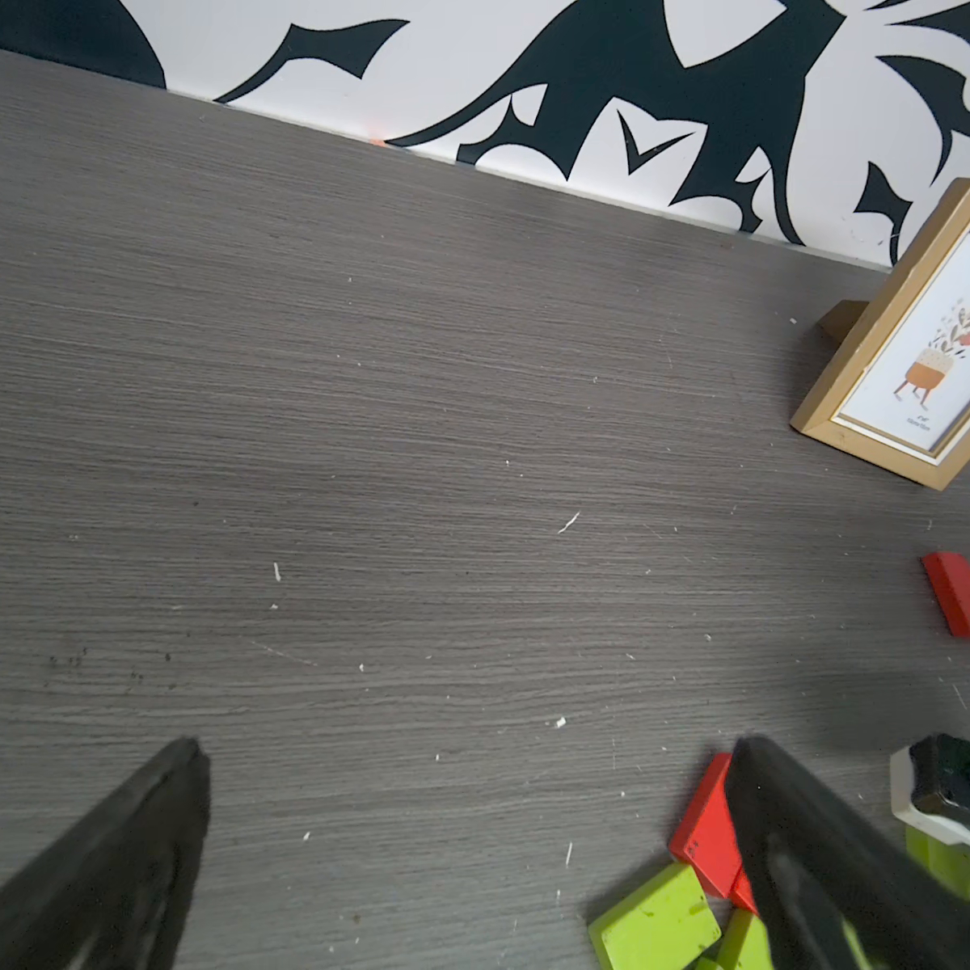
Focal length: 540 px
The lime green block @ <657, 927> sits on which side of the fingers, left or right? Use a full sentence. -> To line up with the lime green block @ <657, 927>, the gripper must shift right.
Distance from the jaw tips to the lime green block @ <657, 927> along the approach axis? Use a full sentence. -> The lime green block @ <657, 927> lies ahead of the gripper tips, along the gripper axis, by 75 mm.
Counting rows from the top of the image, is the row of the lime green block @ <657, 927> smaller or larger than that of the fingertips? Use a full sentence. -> The row number is larger for the lime green block @ <657, 927>.
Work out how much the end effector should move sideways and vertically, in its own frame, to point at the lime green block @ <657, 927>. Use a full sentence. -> The in-plane displacement from the gripper axis to the lime green block @ <657, 927> amounts to 94 mm right and 213 mm down.
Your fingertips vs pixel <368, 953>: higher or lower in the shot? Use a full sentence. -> In the shot, the fingertips appear higher than pixel <368, 953>.
